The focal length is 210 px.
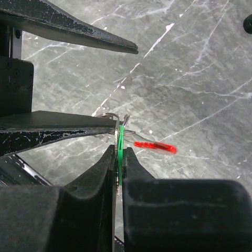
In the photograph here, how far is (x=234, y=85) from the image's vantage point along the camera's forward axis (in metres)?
0.450

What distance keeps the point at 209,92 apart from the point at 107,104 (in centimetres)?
22.4

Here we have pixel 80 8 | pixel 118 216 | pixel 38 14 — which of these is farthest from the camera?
pixel 80 8

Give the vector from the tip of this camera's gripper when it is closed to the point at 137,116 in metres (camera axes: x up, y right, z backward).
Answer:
(0.036, 0.024, -0.293)

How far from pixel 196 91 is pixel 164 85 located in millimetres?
71

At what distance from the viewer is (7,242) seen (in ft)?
0.097

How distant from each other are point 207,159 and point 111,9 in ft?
1.263

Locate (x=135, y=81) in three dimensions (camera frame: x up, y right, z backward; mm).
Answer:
(95, 20, -439)

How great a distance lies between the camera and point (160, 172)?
45.1cm

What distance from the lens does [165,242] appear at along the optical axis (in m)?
0.029

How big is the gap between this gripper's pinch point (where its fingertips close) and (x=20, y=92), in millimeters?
87

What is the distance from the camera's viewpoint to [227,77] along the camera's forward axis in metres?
0.448

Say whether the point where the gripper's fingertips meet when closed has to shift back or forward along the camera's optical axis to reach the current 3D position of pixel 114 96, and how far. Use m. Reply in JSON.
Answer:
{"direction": "forward", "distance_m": 0.289}

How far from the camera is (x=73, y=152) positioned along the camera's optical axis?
0.440 metres

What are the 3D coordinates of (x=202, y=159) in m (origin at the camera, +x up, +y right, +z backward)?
(-0.075, 0.169, -0.454)

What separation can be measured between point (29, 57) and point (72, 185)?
426 millimetres

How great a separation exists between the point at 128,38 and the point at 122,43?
0.333 meters

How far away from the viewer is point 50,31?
0.117 metres

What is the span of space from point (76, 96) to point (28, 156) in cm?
16.2

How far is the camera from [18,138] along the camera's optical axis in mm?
115

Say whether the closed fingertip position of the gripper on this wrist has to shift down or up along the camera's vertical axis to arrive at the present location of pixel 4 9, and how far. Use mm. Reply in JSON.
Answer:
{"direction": "up", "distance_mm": 73}

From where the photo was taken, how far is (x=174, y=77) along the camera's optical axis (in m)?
0.443

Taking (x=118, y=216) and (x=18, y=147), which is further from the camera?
(x=18, y=147)

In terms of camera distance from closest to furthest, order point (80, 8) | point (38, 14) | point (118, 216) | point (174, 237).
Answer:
point (174, 237), point (118, 216), point (38, 14), point (80, 8)

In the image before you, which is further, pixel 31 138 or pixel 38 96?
pixel 38 96

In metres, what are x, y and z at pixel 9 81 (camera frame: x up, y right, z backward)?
(0.030, -0.080, -0.142)
